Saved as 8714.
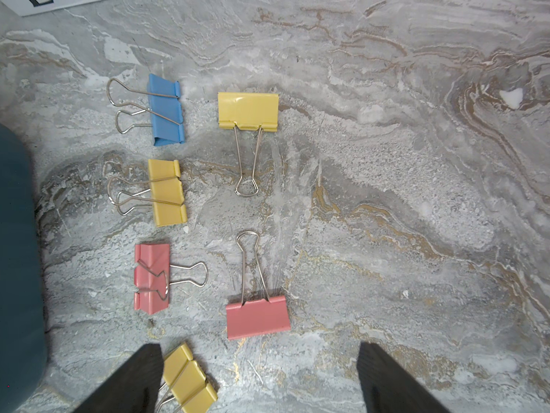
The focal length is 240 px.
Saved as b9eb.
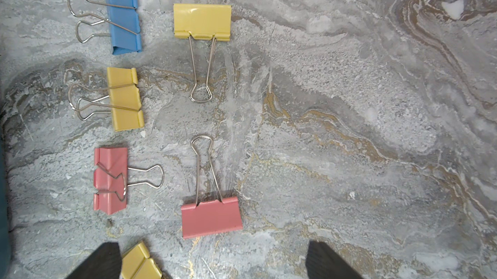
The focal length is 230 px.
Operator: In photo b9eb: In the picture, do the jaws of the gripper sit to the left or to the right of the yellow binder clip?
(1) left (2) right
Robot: 2
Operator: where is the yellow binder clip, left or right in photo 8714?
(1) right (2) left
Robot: 2
